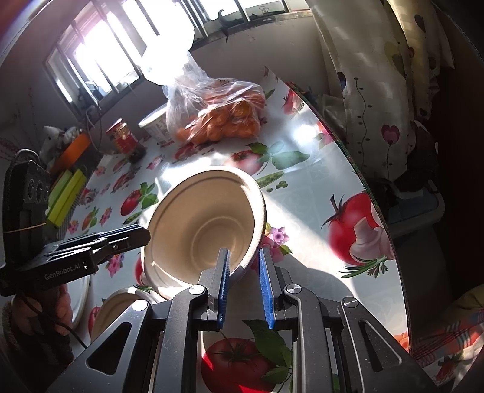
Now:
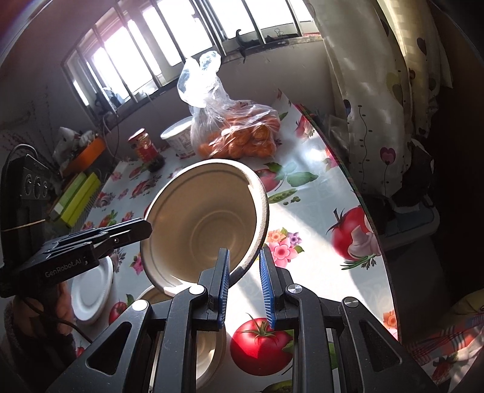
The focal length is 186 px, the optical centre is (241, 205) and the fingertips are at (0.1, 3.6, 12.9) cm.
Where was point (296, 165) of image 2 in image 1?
[283, 144]
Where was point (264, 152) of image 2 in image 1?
[245, 131]
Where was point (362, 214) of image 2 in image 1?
[368, 202]
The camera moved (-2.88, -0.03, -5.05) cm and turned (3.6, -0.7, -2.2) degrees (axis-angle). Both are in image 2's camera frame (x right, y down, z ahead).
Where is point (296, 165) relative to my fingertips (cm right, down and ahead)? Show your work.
In image 1: (283, 144)
Lens distortion: small
Corrected for the turn = (283, 144) rotated by (-3.6, 0.7, 2.2) degrees = (287, 158)
Shift in x = 287 − 296 = -9 px, too small to triangulate
Depth by eye ≈ 31.5 cm
Right of the camera ≈ 9.7 cm
Down from the camera ≈ -7.0 cm
Offset = (right, down, depth) − fingertips = (9.7, -7.0, 31.5) − (0.1, 3.6, 12.9) = (9.6, -10.6, 18.6) cm
Between the fingers? no
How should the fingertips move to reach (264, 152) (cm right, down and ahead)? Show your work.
In image 1: (245, 131)
Lens distortion: small
Corrected for the turn = (245, 131) rotated by (-3.6, 0.7, 2.2) degrees = (250, 144)
Shift in x = 250 − 264 = -14 px
Pixels from centre = 250 − 241 = 9 px
Depth = (focal length × move right − pixels from centre × move ahead) / shift = (186 × (-2.88) − 9 × (-5.05)) / (-14) = (-535.68 − (-45.45)) / (-14) = -490.23 / (-14) = 35.0 cm
Right of the camera ≈ 4.4 cm
Down from the camera ≈ -10.3 cm
Offset = (right, down, depth) − fingertips = (4.4, -10.3, 35.0) − (0.1, 3.6, 12.9) = (4.3, -13.9, 22.1) cm
Between the fingers? no
